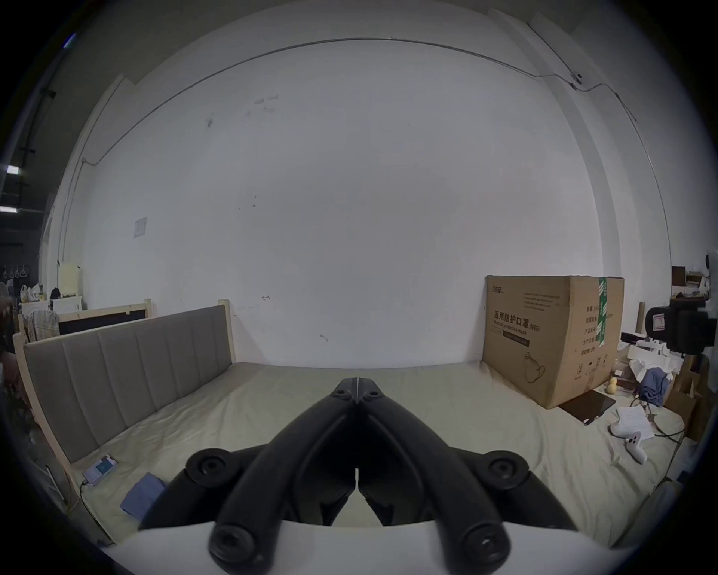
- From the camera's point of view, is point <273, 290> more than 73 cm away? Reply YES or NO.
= YES
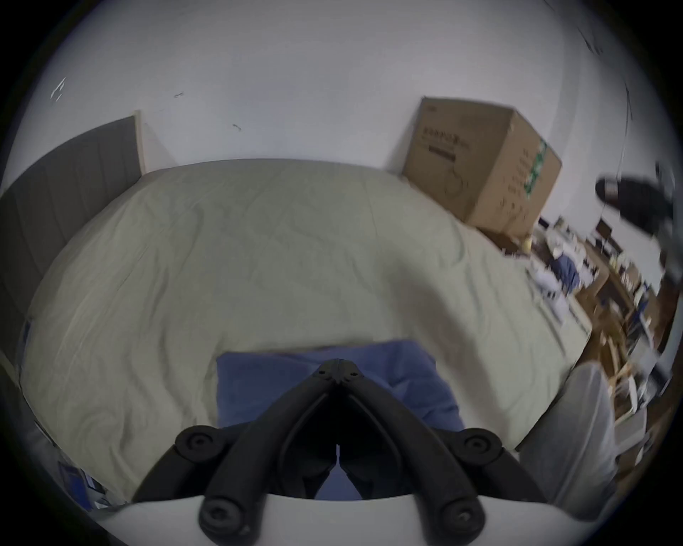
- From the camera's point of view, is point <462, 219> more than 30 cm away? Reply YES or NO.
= YES
